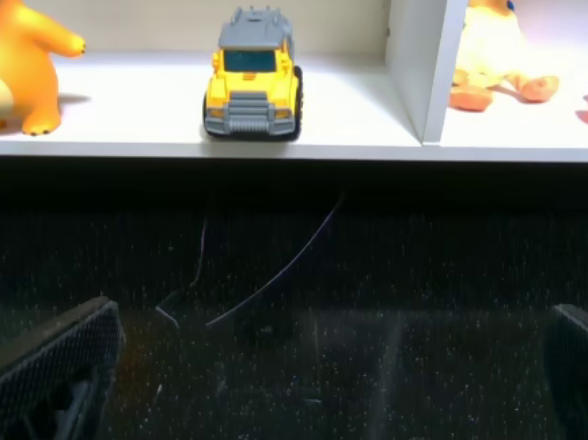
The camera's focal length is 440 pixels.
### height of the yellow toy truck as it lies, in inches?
~2.8 inches.

